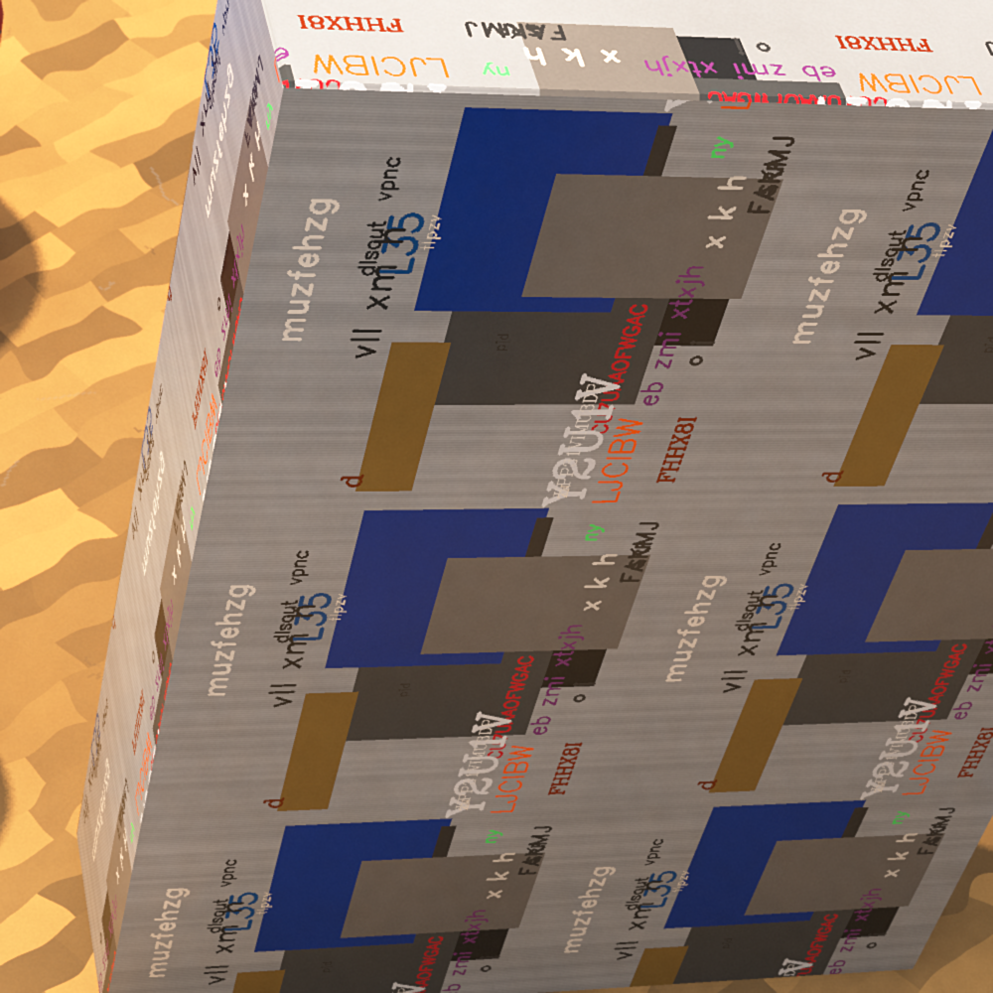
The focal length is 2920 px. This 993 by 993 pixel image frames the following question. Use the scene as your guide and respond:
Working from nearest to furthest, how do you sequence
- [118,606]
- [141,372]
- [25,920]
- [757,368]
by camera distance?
[757,368] → [118,606] → [25,920] → [141,372]

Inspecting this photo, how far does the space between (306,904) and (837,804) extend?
12.1 cm

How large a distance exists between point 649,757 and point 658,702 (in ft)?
0.061

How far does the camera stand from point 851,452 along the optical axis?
0.566m

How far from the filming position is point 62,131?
86.8cm

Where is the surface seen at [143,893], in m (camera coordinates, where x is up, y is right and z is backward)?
(-0.085, -0.075, -0.622)

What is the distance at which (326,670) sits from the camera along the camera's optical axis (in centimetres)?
58.0

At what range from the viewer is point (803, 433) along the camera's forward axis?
0.559 metres

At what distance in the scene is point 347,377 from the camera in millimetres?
521

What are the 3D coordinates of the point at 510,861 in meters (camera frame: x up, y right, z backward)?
(-0.080, 0.003, -0.642)

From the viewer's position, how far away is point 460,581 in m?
0.569

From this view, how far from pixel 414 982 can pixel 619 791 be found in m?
0.076

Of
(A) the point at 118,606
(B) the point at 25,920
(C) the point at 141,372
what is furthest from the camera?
(C) the point at 141,372

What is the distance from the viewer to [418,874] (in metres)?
0.638

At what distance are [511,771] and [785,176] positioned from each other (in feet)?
0.541

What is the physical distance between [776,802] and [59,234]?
11.89 inches

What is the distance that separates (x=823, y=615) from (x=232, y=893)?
0.141 metres

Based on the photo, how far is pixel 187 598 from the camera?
55.6 cm

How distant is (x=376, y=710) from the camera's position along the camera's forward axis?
0.593m

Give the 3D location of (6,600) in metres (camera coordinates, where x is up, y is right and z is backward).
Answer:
(-0.026, -0.124, -0.735)

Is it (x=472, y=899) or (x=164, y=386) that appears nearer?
(x=164, y=386)

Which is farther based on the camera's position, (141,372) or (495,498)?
(141,372)
